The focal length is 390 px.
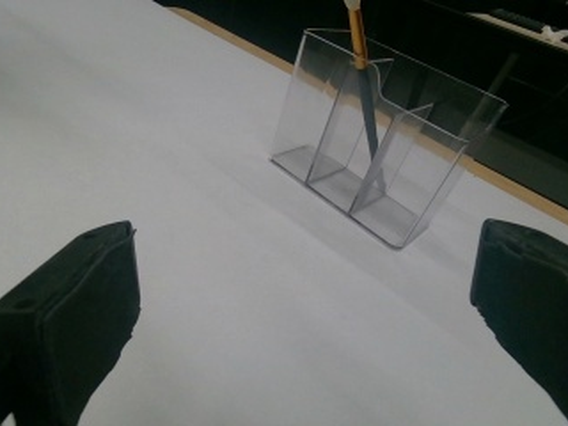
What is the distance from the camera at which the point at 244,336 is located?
18.0 centimetres

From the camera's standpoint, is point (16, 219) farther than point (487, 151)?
No

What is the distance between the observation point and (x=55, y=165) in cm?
23.6

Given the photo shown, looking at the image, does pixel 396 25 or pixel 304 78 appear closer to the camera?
pixel 304 78

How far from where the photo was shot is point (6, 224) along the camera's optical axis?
0.191 metres

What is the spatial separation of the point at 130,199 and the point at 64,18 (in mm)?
341

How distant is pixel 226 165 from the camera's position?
0.291 metres

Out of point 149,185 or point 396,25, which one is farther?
point 396,25

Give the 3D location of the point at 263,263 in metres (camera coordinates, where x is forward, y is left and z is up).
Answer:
(0.221, 0.012, -0.029)

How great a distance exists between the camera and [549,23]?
131.7 centimetres

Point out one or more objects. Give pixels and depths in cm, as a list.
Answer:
- brush (362, 80): 23.8 cm

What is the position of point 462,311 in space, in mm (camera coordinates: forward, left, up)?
(236, -107, -59)

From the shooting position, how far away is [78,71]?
34.4cm

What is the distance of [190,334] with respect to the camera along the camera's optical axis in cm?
17.3

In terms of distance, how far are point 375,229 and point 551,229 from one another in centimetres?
20.0

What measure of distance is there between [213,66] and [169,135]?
18.5cm

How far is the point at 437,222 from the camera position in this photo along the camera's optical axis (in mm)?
310

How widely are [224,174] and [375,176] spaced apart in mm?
107
